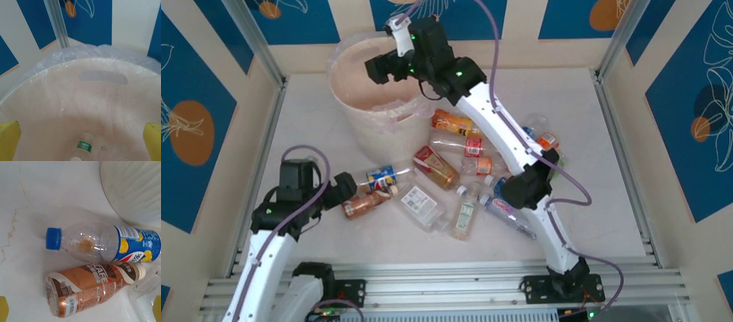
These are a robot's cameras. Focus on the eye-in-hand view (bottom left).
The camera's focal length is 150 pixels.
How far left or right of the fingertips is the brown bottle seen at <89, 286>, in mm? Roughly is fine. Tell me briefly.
Something like 12 mm right.
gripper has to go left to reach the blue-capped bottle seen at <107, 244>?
no
